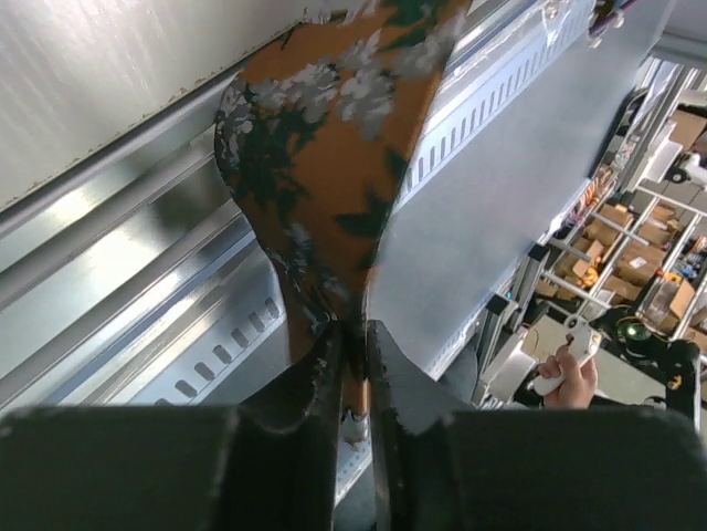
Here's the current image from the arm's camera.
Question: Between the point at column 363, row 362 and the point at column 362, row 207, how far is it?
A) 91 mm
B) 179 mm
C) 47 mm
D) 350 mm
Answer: C

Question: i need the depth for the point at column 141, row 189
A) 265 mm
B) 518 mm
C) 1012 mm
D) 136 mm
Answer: D

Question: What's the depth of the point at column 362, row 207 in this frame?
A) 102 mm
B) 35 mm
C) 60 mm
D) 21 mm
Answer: A

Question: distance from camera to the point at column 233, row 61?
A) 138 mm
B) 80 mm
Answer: A

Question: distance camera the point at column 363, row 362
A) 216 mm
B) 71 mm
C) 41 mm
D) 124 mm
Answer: D

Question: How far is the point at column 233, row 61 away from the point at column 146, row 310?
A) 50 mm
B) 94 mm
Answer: B

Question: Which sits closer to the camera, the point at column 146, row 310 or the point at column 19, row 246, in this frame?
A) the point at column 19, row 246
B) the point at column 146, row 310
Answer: A

